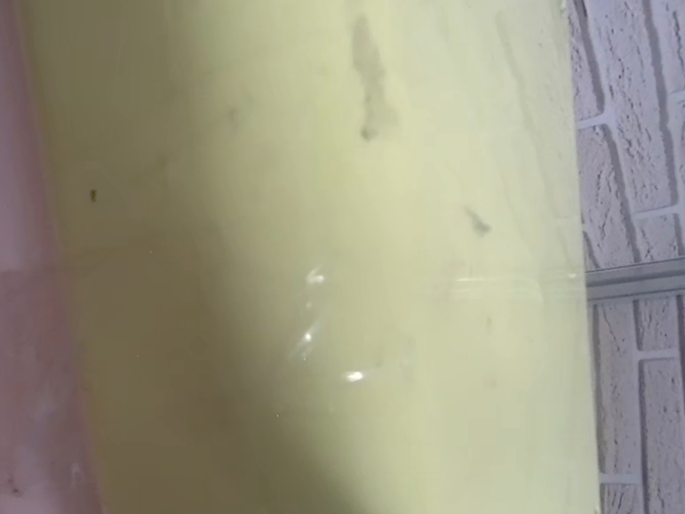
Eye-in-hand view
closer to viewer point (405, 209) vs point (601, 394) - point (405, 209)
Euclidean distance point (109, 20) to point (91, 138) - 0.6 inches
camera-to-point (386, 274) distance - 3.4 inches
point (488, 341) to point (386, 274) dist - 1.9 inches
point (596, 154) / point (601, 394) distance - 11.3 inches
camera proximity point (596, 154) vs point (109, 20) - point (109, 20)
